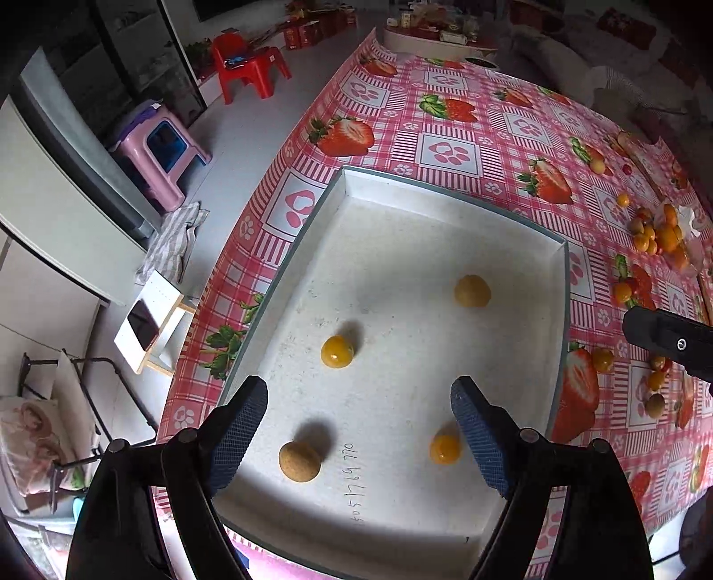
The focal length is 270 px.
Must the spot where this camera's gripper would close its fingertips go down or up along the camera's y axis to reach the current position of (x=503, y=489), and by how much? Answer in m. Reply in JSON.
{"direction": "down", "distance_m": 0.016}

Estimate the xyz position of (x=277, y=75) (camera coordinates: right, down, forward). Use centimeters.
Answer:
(-61.8, -174.1, 148.1)

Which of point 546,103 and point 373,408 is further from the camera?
point 546,103

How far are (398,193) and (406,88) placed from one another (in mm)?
276

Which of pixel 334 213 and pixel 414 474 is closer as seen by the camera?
pixel 414 474

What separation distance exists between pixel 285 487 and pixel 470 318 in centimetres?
18.3

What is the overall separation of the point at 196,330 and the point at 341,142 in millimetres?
248

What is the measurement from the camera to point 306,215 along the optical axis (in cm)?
23.8

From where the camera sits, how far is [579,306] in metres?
0.196

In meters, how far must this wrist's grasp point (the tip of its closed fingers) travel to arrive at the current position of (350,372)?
0.057

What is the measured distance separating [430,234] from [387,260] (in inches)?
1.82

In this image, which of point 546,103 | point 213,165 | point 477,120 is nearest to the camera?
point 477,120

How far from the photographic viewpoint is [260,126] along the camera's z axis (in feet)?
3.934

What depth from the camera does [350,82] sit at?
304mm

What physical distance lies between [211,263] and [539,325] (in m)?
1.005

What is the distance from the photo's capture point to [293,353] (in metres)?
0.193

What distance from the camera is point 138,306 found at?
2.074 feet

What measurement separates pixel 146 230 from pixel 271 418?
1226 millimetres

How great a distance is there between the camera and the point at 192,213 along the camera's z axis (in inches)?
38.70

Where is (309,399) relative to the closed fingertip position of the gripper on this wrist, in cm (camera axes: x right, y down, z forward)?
(-3.4, 3.1, 5.0)

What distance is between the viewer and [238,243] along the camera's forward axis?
0.628 ft

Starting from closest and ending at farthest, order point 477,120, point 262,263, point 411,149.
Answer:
point 262,263 → point 411,149 → point 477,120

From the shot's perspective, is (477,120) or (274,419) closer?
(274,419)

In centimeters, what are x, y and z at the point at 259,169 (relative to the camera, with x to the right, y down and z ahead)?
(-44.6, -60.3, 106.4)

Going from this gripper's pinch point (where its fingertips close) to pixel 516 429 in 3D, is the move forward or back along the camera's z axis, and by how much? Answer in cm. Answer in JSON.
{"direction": "back", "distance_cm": 5.9}

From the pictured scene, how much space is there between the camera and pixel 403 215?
23.4cm

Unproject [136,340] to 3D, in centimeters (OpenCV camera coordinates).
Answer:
(-63.8, 10.2, 59.1)
